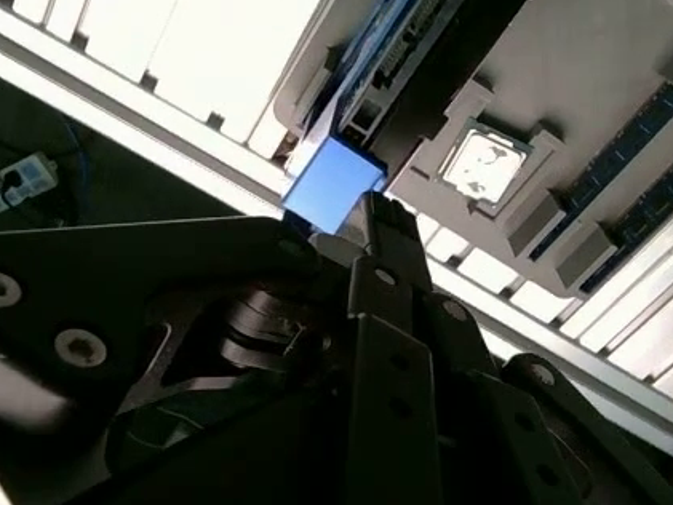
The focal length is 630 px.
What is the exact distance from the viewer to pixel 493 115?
0.327 m

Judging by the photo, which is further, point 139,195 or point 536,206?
point 139,195

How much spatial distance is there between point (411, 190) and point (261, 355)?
9.84 inches

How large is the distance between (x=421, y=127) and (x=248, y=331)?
0.309 feet

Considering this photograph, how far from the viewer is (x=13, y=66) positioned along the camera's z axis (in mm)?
333

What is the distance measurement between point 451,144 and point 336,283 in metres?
0.220

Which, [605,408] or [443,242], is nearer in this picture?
[443,242]

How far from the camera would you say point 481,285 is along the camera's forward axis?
387 millimetres

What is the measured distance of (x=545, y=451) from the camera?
3.54 inches

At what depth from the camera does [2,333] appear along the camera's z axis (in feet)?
0.226

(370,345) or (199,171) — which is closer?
(370,345)

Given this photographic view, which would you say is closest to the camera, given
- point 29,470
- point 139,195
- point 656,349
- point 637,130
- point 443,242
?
point 29,470

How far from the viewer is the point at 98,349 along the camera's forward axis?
74 millimetres

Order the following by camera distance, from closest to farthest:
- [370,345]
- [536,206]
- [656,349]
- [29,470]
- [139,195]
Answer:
[29,470] → [370,345] → [536,206] → [656,349] → [139,195]

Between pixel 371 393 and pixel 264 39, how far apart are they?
27.3cm

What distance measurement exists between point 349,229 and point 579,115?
216mm

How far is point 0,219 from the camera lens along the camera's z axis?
1.299 metres

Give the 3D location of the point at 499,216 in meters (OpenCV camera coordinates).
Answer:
(0.088, -0.019, 0.345)

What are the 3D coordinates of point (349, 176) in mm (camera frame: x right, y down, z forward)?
(4, -22, 185)

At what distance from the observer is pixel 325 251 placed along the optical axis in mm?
135

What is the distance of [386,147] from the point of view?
18.4cm

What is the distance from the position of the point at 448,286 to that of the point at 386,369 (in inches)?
12.01

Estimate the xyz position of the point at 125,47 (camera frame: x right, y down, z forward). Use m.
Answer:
(-0.109, -0.106, 0.328)
